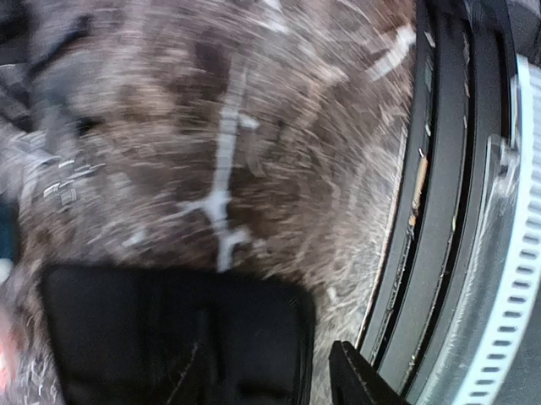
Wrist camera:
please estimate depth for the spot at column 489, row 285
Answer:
approx. 143 mm
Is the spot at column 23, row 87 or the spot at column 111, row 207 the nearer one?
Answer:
the spot at column 111, row 207
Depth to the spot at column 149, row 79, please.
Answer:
approx. 198 mm
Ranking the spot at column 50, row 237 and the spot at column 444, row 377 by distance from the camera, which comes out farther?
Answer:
the spot at column 50, row 237
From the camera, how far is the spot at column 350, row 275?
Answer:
approx. 166 mm
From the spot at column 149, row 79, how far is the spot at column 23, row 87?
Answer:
approx. 200 mm
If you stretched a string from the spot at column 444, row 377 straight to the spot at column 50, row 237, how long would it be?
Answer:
approx. 341 mm
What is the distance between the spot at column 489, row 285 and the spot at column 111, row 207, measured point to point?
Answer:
approx. 274 mm
